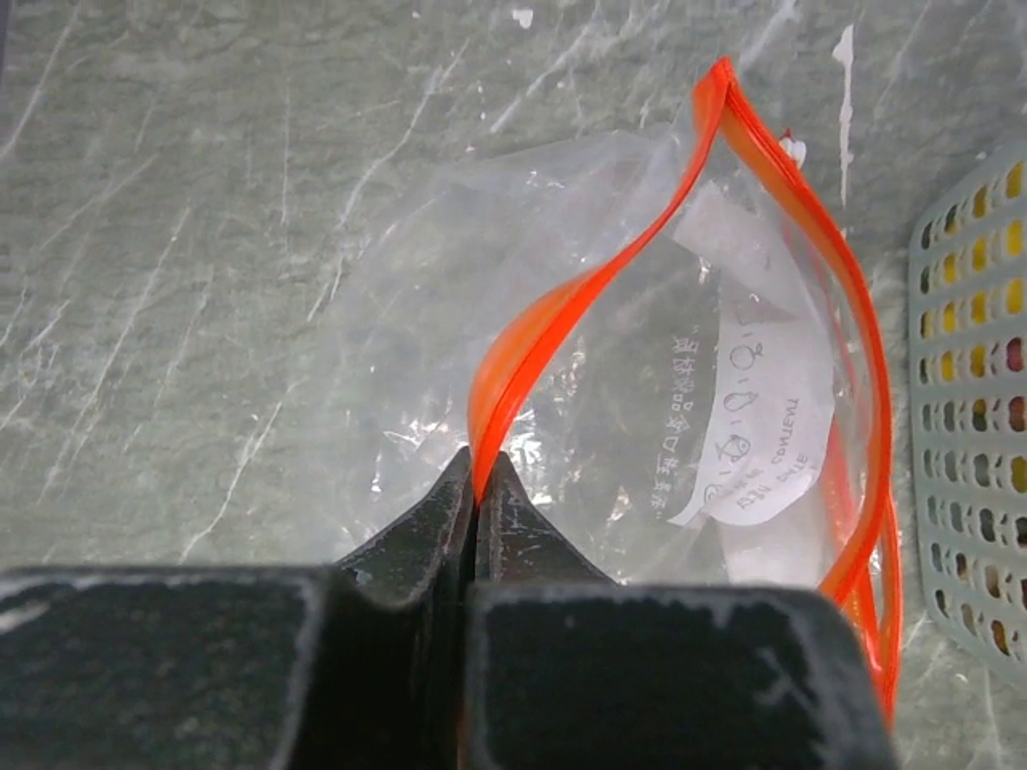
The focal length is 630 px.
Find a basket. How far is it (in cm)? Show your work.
Position in the image: (968, 265)
Endpoints: (968, 177), (968, 648)
Size in pixels = 648 - 177 = 471 px
Actual size ≈ 20.7 cm
Depth = focal length * actual size / size in pixels = 630 * 20.7 / 471 = 27.7 cm
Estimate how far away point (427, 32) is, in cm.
36.2
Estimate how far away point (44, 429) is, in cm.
37.1
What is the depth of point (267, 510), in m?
0.355
